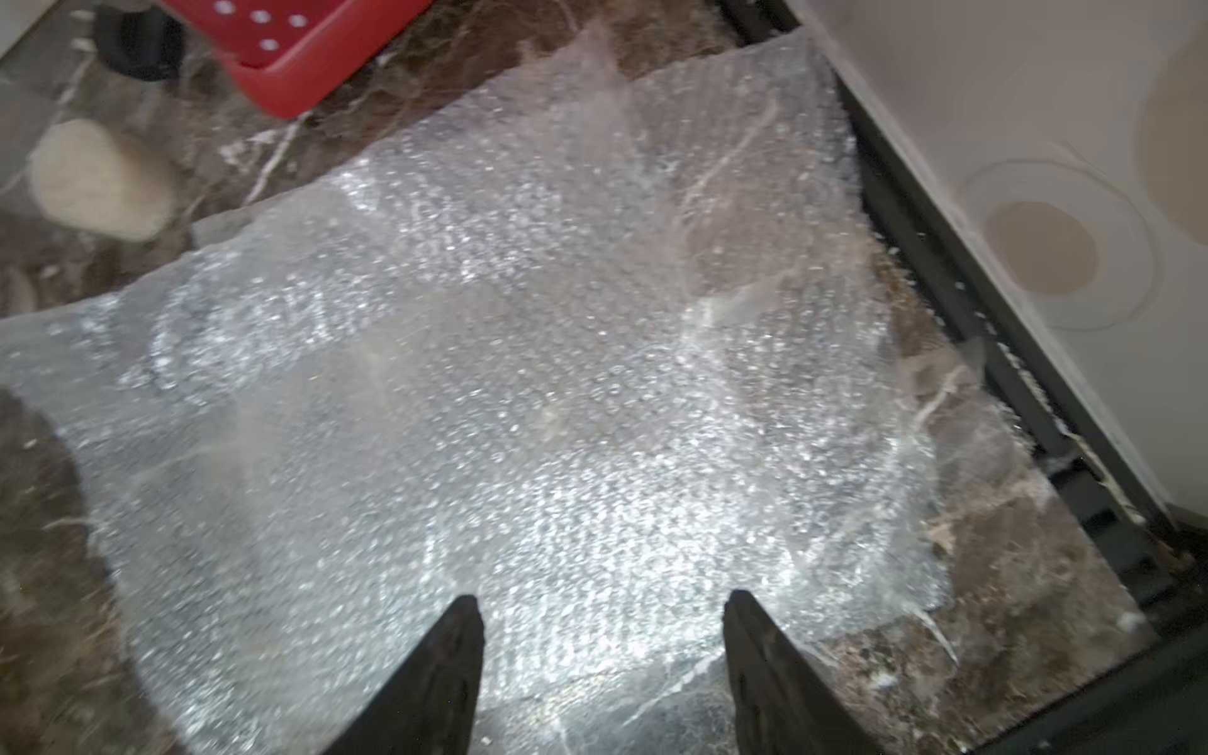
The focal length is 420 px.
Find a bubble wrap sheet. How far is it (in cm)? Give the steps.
Pixel: (522, 373)
Edge pixels: (129, 640), (877, 286)
Size in pixels = √((877 − 129)² + (640 − 286)²) = 828 px
Real size ≈ 52.1 cm
Distance from the camera = focal length × real size / size in pixels = 420 × 52.1 / 828 = 26.4 cm
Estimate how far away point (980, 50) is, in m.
0.203
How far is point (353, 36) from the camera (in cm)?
24.7
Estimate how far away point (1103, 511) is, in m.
0.228
